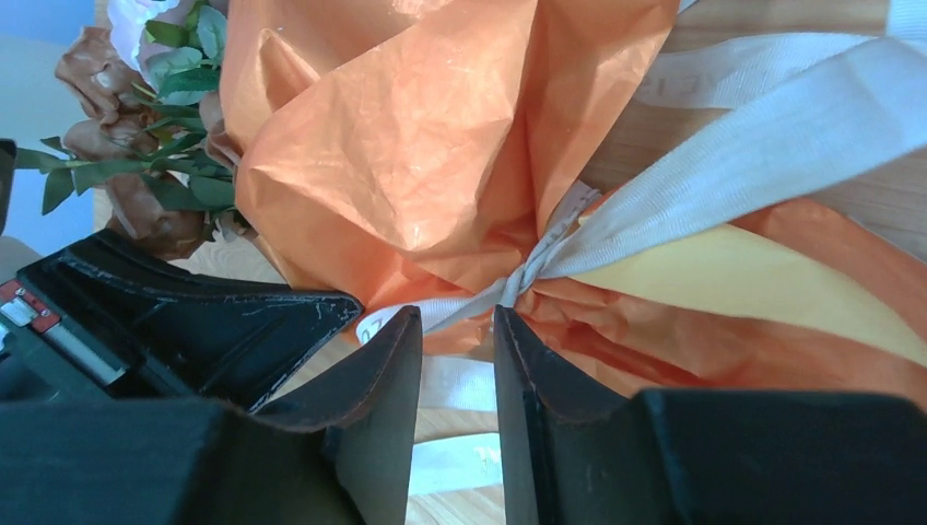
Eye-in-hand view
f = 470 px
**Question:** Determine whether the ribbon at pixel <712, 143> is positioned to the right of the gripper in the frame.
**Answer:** Yes

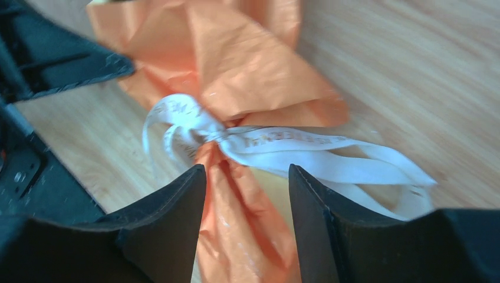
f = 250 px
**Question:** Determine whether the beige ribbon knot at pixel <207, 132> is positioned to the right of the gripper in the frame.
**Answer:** No

